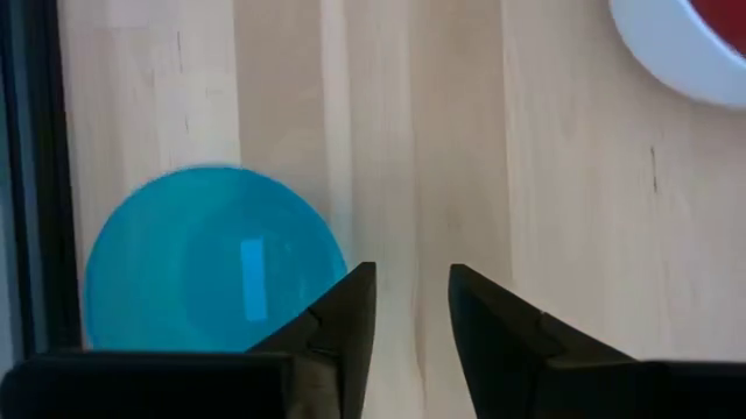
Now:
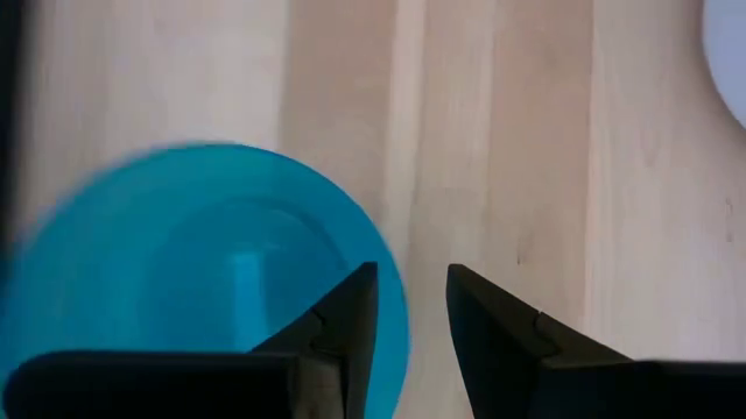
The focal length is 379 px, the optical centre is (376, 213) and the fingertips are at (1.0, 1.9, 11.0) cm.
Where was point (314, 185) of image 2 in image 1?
[273, 191]
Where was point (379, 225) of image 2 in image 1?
[326, 215]
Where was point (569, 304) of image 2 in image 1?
[500, 265]
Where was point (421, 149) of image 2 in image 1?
[355, 147]
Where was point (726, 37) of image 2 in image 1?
out of view
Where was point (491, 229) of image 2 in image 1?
[423, 207]
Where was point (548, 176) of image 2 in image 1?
[470, 156]
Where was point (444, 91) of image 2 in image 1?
[369, 94]
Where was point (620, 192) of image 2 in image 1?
[540, 161]
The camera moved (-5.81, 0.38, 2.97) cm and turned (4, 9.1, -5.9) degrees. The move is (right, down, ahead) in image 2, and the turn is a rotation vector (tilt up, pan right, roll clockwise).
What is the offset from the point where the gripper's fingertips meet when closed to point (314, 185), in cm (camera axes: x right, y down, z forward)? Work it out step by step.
Match in image 1: (273, 191)
Lens distortion: small
Corrected for the turn = (273, 191) rotated by (-4, -9.1, 5.9) degrees = (207, 203)
Parallax in x = 207 - 314 = -107 px
Pixels from centre = 207 - 376 = -169 px
Depth = (focal length * move right - pixels from centre * move ahead) / parallax = (379 * (-5.81) - (-169) * 2.97) / (-107) = (-2201.99 - (-501.93)) / (-107) = -1700.06 / (-107) = 15.9 cm
Right of the camera = (x - centre x) * depth / focal length = (314 - 376) * 15.9 / 379 = -2.6 cm
Down from the camera = (y - centre y) * depth / focal length = (185 - 213) * 15.9 / 379 = -1.2 cm
Offset = (right, down, depth) - fingertips = (-2.6, -1.2, 15.9) - (1.0, 1.9, 11.0) = (-3.6, -3.1, 4.9) cm
Would closing now pinch that exact spot? no
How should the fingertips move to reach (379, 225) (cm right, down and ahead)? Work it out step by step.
Match in image 1: (326, 215)
Lens distortion: small
Corrected for the turn = (326, 215) rotated by (-4, -9.1, 5.9) degrees = (261, 234)
Parallax in x = 261 - 379 = -118 px
Pixels from centre = 261 - 376 = -115 px
Depth = (focal length * move right - pixels from centre * move ahead) / parallax = (379 * (-5.81) - (-115) * 2.97) / (-118) = (-2201.99 - (-341.55)) / (-118) = -1860.44 / (-118) = 15.8 cm
Right of the camera = (x - centre x) * depth / focal length = (379 - 376) * 15.8 / 379 = 0.1 cm
Down from the camera = (y - centre y) * depth / focal length = (225 - 213) * 15.8 / 379 = 0.5 cm
Offset = (right, down, depth) - fingertips = (0.1, 0.5, 15.8) - (1.0, 1.9, 11.0) = (-0.9, -1.4, 4.8) cm
Would closing now pinch that exact spot? no
